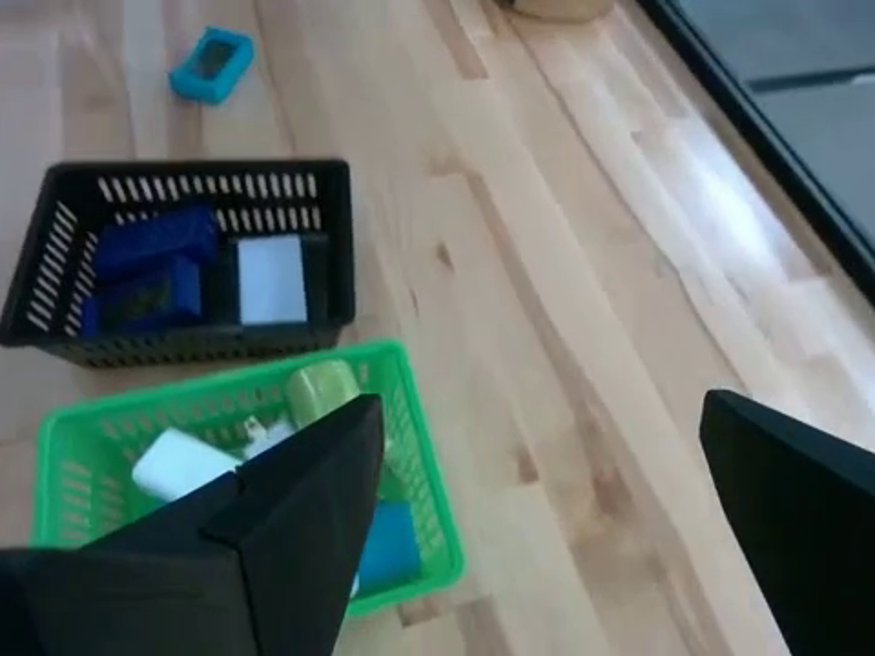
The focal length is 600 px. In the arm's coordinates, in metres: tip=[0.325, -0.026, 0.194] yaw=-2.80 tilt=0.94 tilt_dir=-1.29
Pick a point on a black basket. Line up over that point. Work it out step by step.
Black basket: at (177, 256)
Spot straight below the gripper: (486, 600)
Gap right in the image ≈ -0.171 m
Gap up in the image ≈ 0.157 m
Image right, in the arm's axes = (cos(yaw), sin(yaw)) = (cos(-2.80), sin(-2.80)) = (-0.942, -0.335)
Image up, in the arm's axes = (-sin(yaw), cos(yaw)) = (0.335, -0.942)
Move = gap right × image right + gap up × image up = -0.171 × (-0.942, -0.335) + 0.157 × (0.335, -0.942) = (0.214, -0.091) m
Target = tip + move = (0.325, -0.026) + (0.214, -0.091) = (0.539, -0.117) m
Distance to move = √(0.214² + (-0.091)²) = 0.233 m
Lined up before moving (within 0.02 m)? 0.233 ≥ 0.02, so no
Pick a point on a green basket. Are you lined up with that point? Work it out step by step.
Green basket: at (90, 463)
Spot straight below the gripper: (486, 600)
Gap right in the image ≈ -0.178 m
Gap up in the image ≈ 0.044 m
Image right, in the arm's axes = (cos(yaw), sin(yaw)) = (cos(-2.80), sin(-2.80)) = (-0.942, -0.335)
Image up, in the arm's axes = (-sin(yaw), cos(yaw)) = (0.335, -0.942)
Move = gap right × image right + gap up × image up = -0.178 × (-0.942, -0.335) + 0.044 × (0.335, -0.942) = (0.182, 0.018) m
Target = tip + move = (0.325, -0.026) + (0.182, 0.018) = (0.507, -0.008) m
Distance to move = √(0.182² + 0.018²) = 0.183 m
Lined up (within 0.02 m)? 0.183 ≥ 0.02, so no
